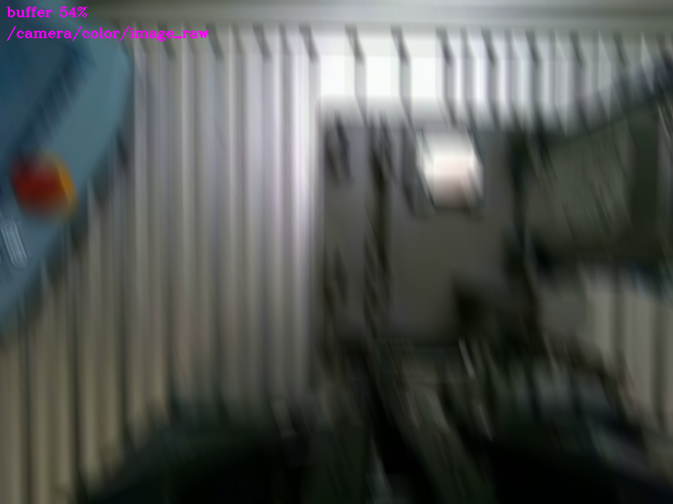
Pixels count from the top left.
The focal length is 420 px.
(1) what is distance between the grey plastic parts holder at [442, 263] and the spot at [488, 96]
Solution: 6.1 inches
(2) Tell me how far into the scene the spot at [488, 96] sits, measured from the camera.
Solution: 14.3 inches
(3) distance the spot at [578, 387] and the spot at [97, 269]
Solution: 17.2 inches
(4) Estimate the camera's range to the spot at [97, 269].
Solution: 13.7 inches
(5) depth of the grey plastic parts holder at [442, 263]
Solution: 13.9 inches
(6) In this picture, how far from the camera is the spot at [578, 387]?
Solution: 14.7 inches
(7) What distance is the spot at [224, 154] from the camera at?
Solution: 13.9 inches
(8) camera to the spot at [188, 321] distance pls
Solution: 13.9 inches
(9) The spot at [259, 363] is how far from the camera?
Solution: 14.0 inches
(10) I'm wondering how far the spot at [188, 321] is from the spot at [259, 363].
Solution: 2.8 inches
